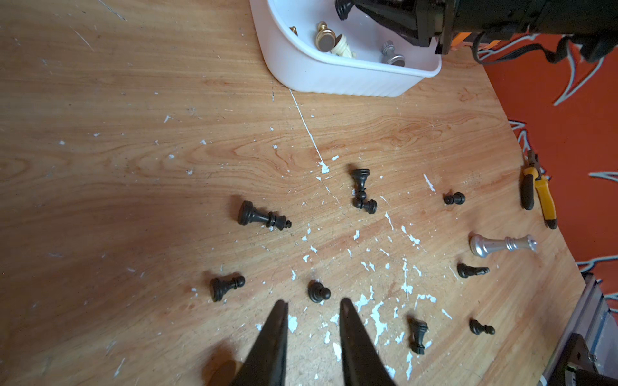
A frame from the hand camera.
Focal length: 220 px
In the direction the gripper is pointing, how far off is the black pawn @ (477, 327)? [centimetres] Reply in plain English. The forward offset of the black pawn @ (477, 327) from the gripper's fingertips along the gripper's pointing direction is 10.3 centimetres.
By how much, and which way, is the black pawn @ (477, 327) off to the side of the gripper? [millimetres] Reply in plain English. The side-to-side move that centers the gripper on the black pawn @ (477, 327) is 205 millimetres to the right.
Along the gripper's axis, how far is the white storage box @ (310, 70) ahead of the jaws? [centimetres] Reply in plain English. The forward distance from the fingertips along the gripper's axis to the white storage box @ (310, 70) is 17.1 centimetres.
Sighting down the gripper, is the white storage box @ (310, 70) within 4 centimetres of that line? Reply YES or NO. NO
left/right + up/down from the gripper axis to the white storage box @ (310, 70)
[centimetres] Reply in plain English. Aligning the claw with the white storage box @ (310, 70) in the tool frame takes 0.2 centimetres to the left and 8.7 centimetres up.
